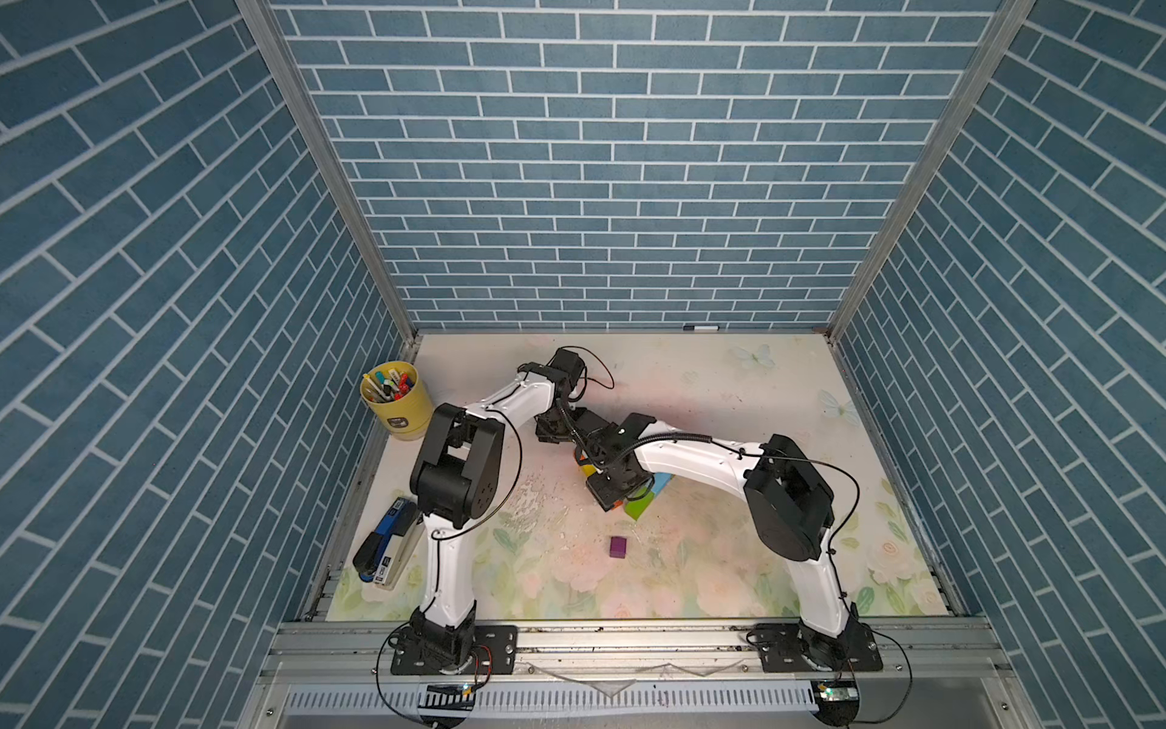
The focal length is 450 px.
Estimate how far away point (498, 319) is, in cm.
125.0
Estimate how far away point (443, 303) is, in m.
1.206
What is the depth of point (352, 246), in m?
1.010
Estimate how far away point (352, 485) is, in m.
0.999
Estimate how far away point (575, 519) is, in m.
0.899
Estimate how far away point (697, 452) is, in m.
0.591
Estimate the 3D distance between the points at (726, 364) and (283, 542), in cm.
101.5
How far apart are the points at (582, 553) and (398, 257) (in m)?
0.808
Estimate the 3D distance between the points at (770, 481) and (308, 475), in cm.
83.6
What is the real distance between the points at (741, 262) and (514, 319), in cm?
62.0
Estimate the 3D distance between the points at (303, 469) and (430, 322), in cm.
53.1
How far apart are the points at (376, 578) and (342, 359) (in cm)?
45.4
